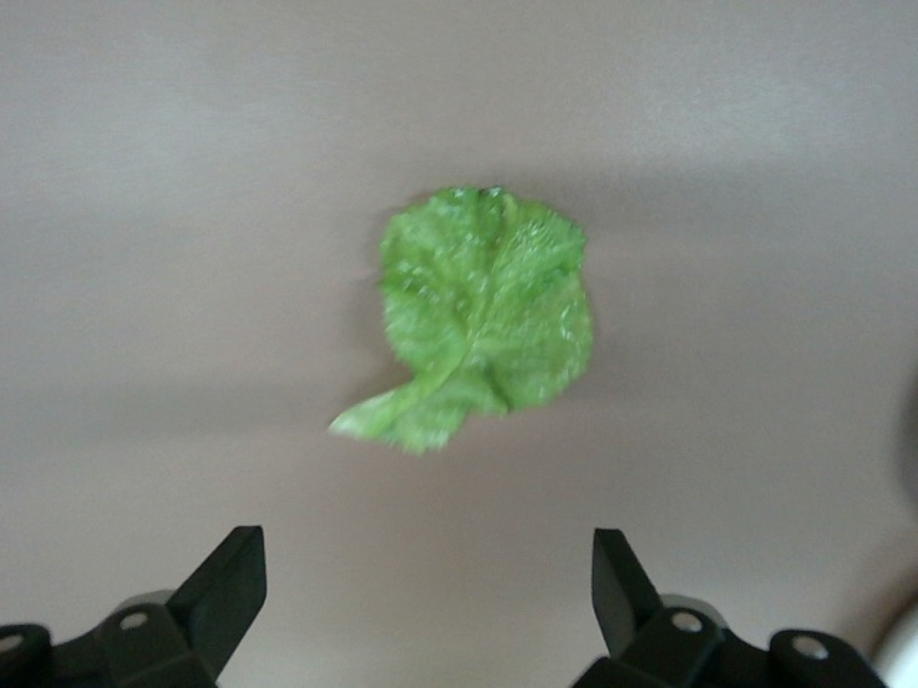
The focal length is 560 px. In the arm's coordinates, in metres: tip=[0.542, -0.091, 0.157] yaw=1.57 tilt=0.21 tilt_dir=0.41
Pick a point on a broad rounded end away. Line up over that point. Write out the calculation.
Broad rounded end away: at (484, 314)
Going straight down, the gripper lands at: (420, 387)
Gap right in the picture: about 0.036 m
Gap up in the picture: about 0.040 m
Picture right, in the arm's axes = (cos(yaw), sin(yaw)) = (cos(1.57), sin(1.57)) = (0.001, 1.000)
Picture up, in the arm's axes = (-sin(yaw), cos(yaw)) = (-1.000, 0.001)
Move = gap right * picture right + gap up * picture up = 0.036 * (0.001, 1.000) + 0.040 * (-1.000, 0.001) = (-0.040, 0.036) m
Goal = tip + move = (0.542, -0.091) + (-0.040, 0.036) = (0.502, -0.055) m
Length of the move = sqrt((-0.040)^2 + 0.036^2) = 0.054 m
Lined up before the move (within 0.02 m)? 0.054 >= 0.02, so no
